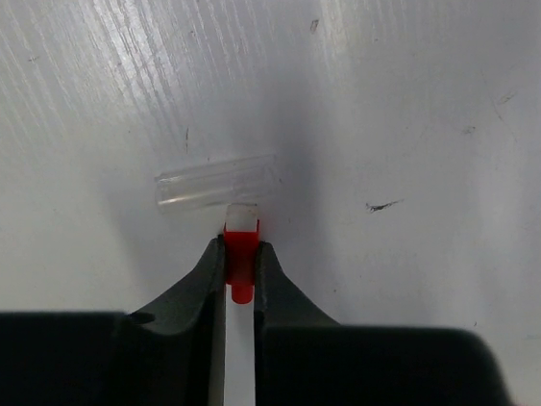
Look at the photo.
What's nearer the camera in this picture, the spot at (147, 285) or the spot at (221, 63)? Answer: The nearer one is the spot at (221, 63).
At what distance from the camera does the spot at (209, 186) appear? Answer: 5.5 inches.
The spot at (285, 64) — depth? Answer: Maybe 4.9 inches.
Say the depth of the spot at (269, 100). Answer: Approximately 5.1 inches.
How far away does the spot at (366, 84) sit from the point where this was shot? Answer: It's 5.0 inches away.
